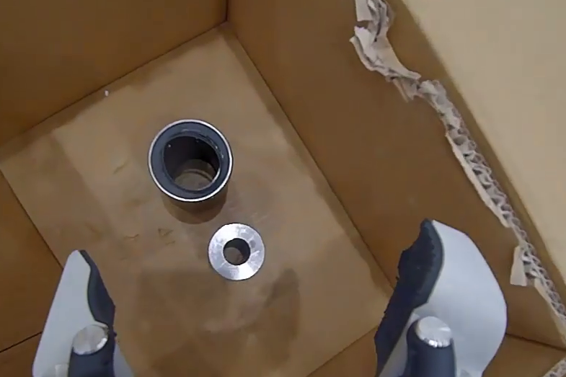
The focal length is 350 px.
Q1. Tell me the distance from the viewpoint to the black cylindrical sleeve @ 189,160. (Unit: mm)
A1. Around 240 millimetres

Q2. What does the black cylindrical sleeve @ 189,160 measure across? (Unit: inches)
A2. Around 2.0 inches

